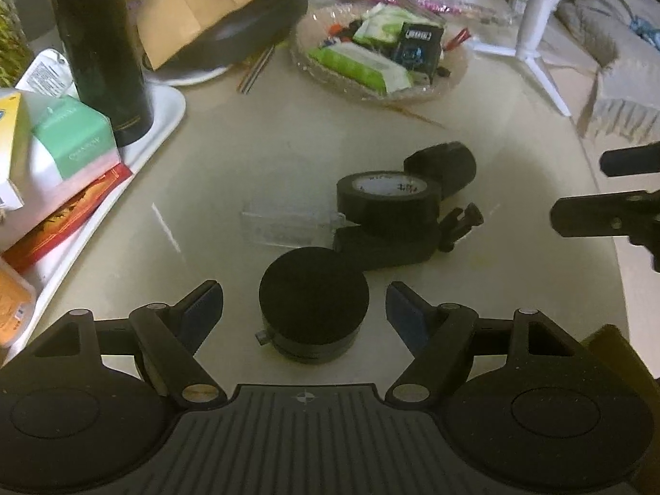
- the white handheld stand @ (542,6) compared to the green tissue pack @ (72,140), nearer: The green tissue pack.
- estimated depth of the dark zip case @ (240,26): 334 mm.
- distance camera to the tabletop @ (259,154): 307 mm.
